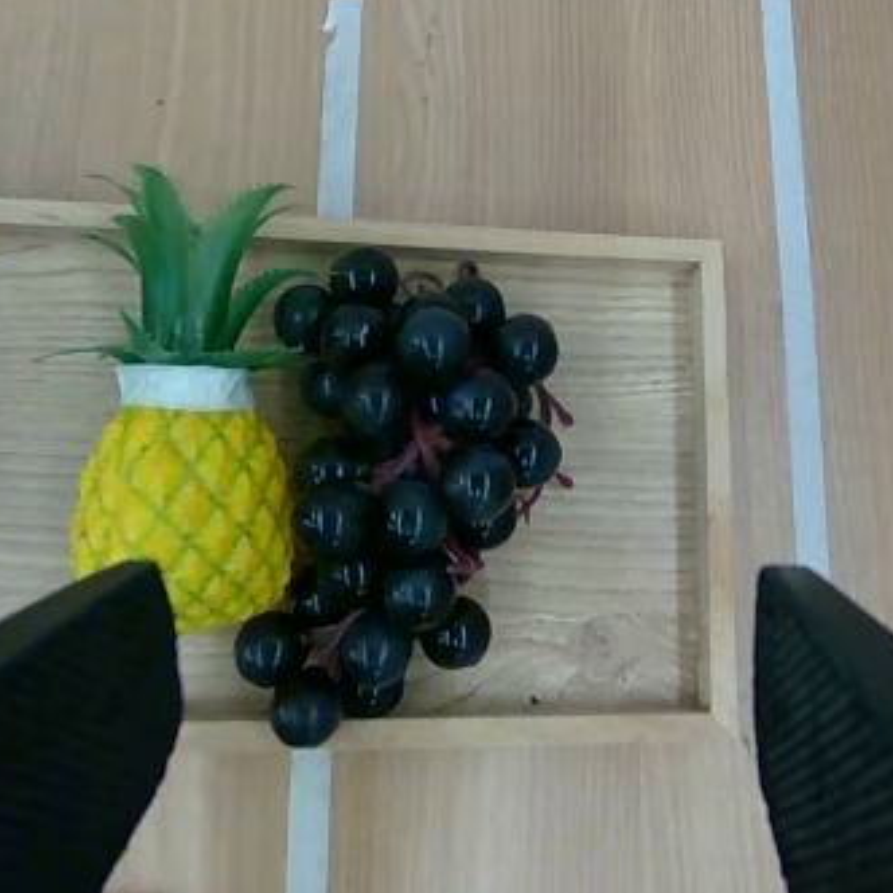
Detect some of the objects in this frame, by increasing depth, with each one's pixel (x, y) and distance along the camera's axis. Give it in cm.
yellow toy pineapple: [189, 480], 27.0 cm
black grape bunch: [439, 445], 29.7 cm

